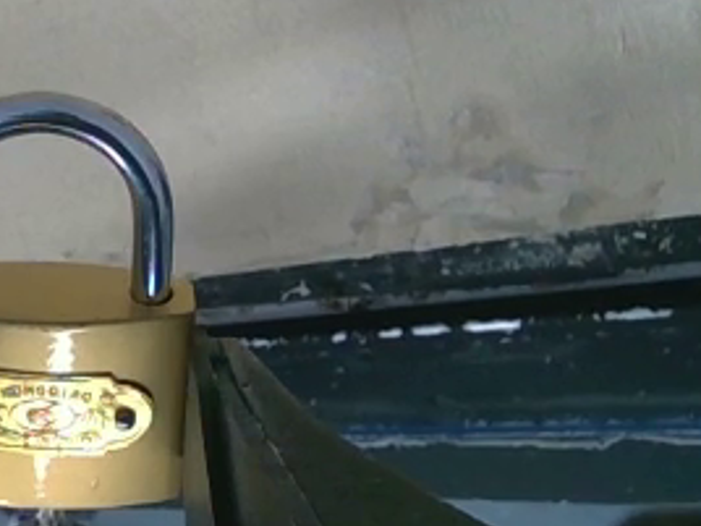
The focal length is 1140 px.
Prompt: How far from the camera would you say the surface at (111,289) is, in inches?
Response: I'd say 5.5 in.

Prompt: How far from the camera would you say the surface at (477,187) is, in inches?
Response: I'd say 13.8 in.

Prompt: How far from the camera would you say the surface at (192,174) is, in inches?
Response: I'd say 14.6 in.

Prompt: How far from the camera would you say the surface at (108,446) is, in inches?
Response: I'd say 5.4 in.

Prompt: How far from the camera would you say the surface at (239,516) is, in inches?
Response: I'd say 4.0 in.

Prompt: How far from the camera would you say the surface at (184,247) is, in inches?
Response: I'd say 16.0 in.

